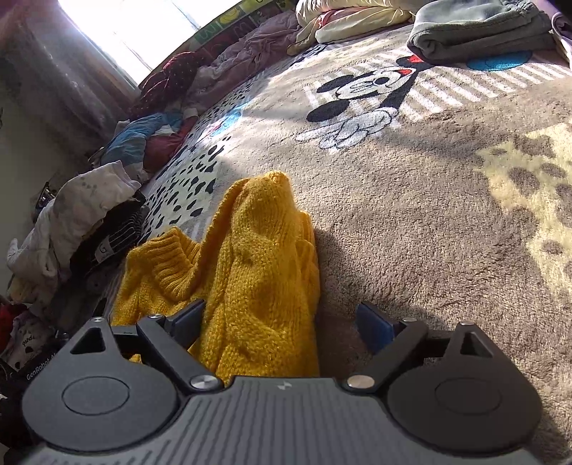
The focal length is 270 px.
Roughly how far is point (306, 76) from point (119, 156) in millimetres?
734

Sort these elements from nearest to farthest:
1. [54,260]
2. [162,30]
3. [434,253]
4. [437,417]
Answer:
1. [437,417]
2. [434,253]
3. [54,260]
4. [162,30]

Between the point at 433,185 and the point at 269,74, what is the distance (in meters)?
0.867

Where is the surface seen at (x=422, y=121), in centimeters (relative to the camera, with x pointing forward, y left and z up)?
(21.0, -13.3, 11.4)

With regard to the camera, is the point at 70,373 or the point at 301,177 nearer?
the point at 70,373

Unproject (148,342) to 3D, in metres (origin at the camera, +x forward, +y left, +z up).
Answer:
(0.071, 0.042, -0.031)

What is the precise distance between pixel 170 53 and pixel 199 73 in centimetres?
56.9

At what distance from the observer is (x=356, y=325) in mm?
136

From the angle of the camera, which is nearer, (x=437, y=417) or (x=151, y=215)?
(x=437, y=417)

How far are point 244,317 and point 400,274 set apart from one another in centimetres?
8.9

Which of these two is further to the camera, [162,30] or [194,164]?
[162,30]

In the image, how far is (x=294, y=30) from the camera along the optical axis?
93.4cm

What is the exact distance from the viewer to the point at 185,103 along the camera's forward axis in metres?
1.102

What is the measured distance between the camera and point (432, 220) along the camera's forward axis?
14.7 cm

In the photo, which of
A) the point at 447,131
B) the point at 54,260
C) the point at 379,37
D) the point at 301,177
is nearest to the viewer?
the point at 447,131

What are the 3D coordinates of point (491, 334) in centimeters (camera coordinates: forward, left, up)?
(9.0, -9.7, -4.3)

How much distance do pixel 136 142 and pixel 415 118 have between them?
3.033 ft

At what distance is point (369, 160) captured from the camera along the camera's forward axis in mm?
220

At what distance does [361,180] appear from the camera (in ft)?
0.686

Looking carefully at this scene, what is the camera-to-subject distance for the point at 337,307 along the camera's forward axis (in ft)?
0.499

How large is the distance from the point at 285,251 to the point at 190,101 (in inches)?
49.46

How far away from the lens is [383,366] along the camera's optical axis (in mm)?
63

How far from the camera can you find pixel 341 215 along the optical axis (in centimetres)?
19.7
